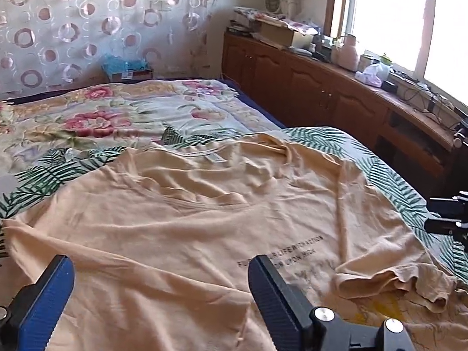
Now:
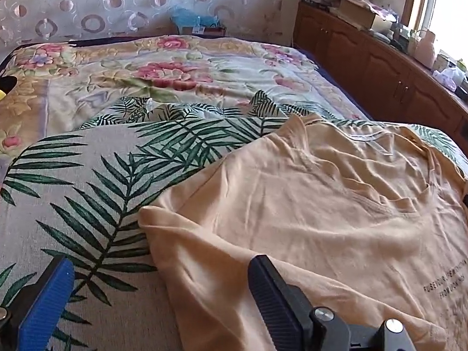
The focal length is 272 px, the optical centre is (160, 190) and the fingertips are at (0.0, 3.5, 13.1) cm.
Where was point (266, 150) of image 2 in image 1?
[94, 178]
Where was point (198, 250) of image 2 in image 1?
[25, 238]
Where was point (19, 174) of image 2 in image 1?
out of view
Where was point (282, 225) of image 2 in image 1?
[93, 224]
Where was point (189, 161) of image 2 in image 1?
[45, 193]
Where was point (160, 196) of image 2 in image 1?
[17, 214]
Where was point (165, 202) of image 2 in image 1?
[19, 217]
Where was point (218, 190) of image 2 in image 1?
[48, 208]
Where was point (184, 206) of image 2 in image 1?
[32, 219]
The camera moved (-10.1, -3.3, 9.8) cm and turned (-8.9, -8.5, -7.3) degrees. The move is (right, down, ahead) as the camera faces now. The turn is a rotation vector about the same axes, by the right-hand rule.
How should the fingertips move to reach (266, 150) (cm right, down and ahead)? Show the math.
Same point in image 1: (94, 178)
Lens distortion: small
Without the rotation = (94, 178) rotated by (8.9, 8.5, 7.3) degrees = (139, 130)
Shift in x = 139 − 266 = -127 px
Pixels from centre = 139 − 160 = -21 px
Depth = (focal length × move right − pixels from centre × move ahead) / shift = (272 × (-10.1) − (-21) × 9.8) / (-127) = (-2747.2 − (-205.8)) / (-127) = -2541.4 / (-127) = 20.0 cm
Right of the camera ≈ 8.3 cm
Down from the camera ≈ -3.1 cm
Offset = (right, down, depth) − fingertips = (8.3, -3.1, 20.0) − (0.0, 3.5, 13.1) = (8.3, -6.6, 6.9) cm
If I closed now, would that point be between the fingertips? no
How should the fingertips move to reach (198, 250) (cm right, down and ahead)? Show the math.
Same point in image 1: (25, 238)
Lens distortion: too large to triangulate
Depth ≈ 12.2 cm
Right of the camera = (x − centre x) × depth / focal length = (198 − 160) × 12.2 / 272 = 1.7 cm
Down from the camera = (y − centre y) × depth / focal length = (250 − 190) × 12.2 / 272 = 2.7 cm
Offset = (right, down, depth) − fingertips = (1.7, 2.7, 12.2) − (0.0, 3.5, 13.1) = (1.7, -0.8, -0.9) cm
If I closed now, would that point be between the fingertips? yes
